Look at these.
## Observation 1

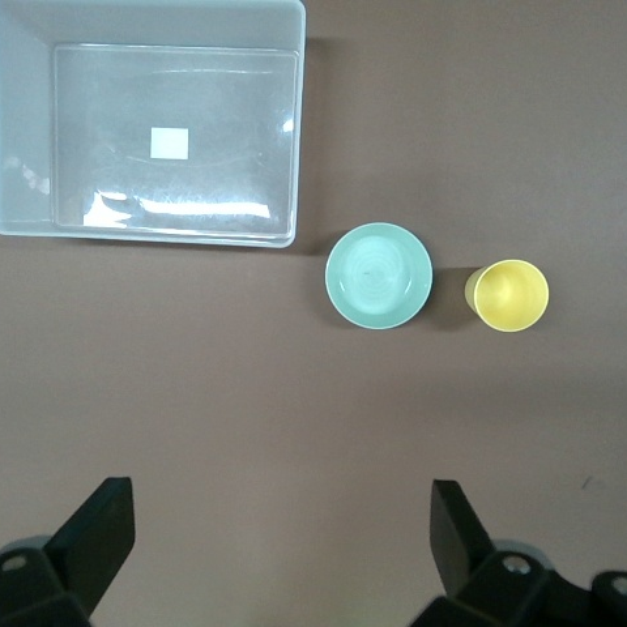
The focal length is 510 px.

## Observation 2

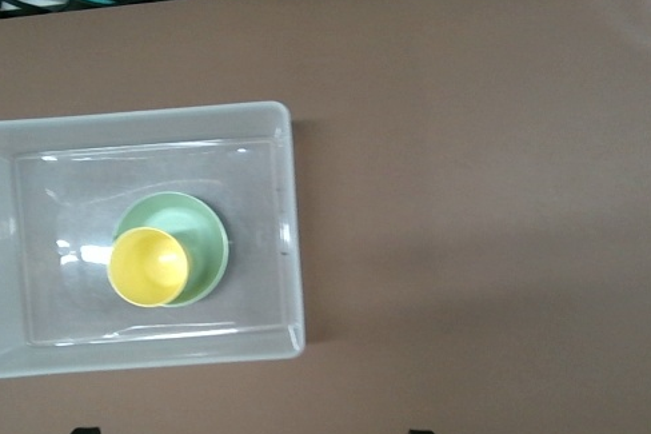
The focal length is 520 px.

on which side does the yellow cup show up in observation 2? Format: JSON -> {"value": "left"}
